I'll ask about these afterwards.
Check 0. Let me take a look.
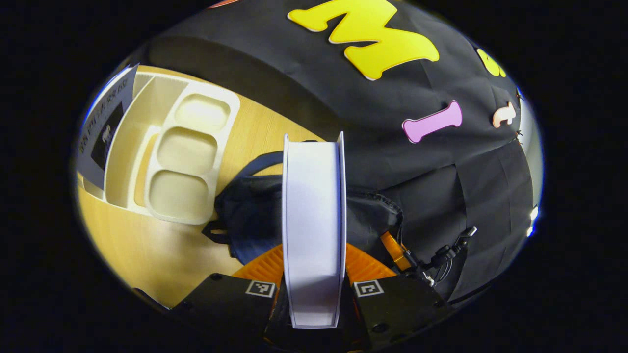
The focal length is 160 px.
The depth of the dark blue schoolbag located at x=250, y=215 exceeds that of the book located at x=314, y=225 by 9.1 in.
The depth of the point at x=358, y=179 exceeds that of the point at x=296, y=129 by 8.8 in.
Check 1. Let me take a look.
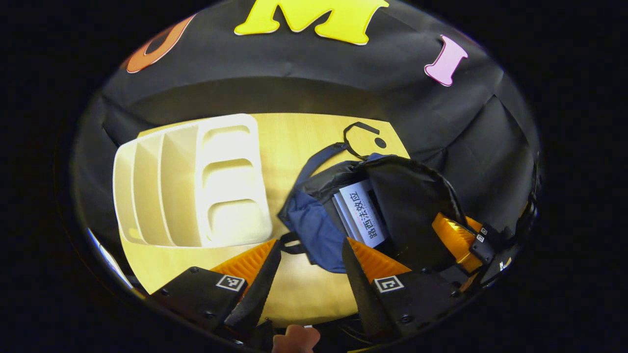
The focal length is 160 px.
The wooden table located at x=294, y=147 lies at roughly 17.8 in from the camera.
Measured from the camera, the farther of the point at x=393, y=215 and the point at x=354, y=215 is the point at x=354, y=215.
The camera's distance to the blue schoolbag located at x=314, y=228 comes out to 13.2 in.
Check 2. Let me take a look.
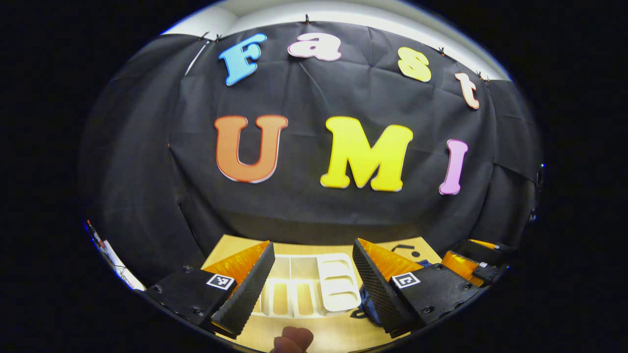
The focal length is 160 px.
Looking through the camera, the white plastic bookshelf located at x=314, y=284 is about 16.8 in away.
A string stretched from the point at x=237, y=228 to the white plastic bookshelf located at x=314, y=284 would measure 19.0 in.
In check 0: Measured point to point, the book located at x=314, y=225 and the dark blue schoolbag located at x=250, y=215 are 11.1 in apart.
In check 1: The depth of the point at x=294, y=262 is 11.8 in.
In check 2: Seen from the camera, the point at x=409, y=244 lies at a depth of 25.1 in.
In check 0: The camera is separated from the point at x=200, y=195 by 7.0 in.
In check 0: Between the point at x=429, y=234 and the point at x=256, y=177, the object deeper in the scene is the point at x=429, y=234.
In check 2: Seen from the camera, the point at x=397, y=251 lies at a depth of 23.6 in.
